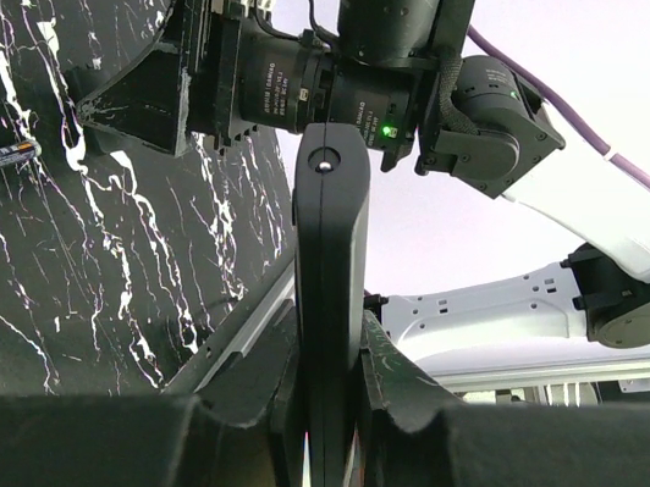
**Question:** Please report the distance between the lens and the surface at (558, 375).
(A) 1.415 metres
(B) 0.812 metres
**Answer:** (B) 0.812 metres

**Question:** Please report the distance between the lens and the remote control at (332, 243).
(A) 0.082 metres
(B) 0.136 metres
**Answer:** (A) 0.082 metres

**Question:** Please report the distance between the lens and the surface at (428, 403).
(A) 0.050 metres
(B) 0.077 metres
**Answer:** (B) 0.077 metres

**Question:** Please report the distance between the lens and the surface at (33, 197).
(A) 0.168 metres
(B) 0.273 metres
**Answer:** (B) 0.273 metres

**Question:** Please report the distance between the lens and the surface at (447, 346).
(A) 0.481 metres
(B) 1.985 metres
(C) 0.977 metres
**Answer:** (A) 0.481 metres

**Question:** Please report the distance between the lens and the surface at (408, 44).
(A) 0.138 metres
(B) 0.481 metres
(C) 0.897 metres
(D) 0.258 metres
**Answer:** (D) 0.258 metres

